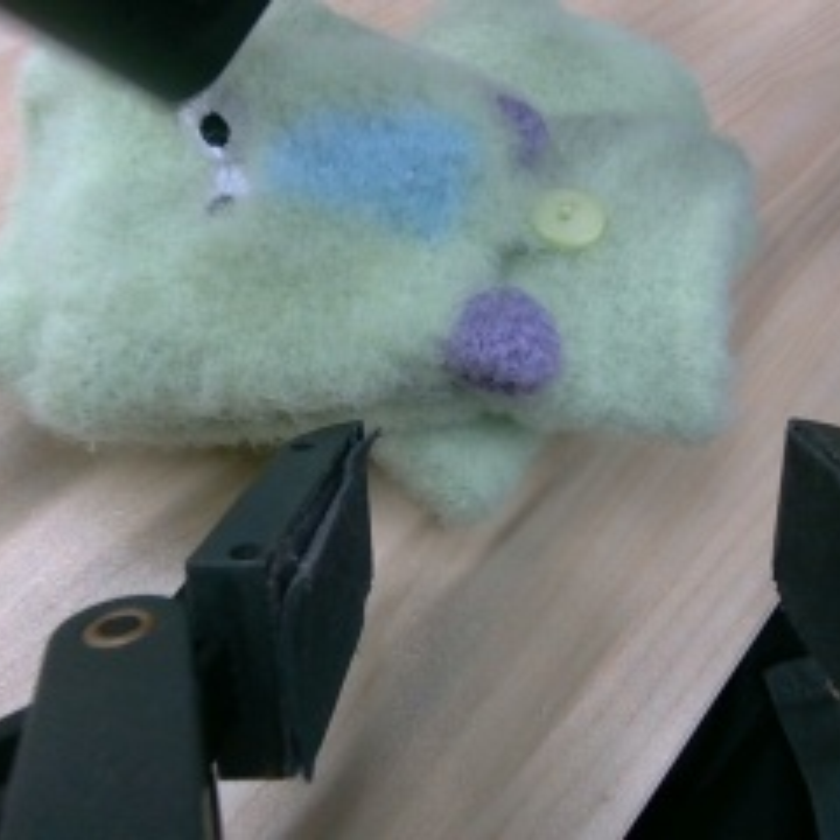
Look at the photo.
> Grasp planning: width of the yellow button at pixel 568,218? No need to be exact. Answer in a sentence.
It measures about 12 millimetres.
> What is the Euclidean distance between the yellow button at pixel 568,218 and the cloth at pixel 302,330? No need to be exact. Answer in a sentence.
My estimate is 49 millimetres.
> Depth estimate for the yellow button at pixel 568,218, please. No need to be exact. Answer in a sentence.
It's roughly 129 millimetres from the lens.
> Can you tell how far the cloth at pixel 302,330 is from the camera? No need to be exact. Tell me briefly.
Estimated at 112 millimetres.
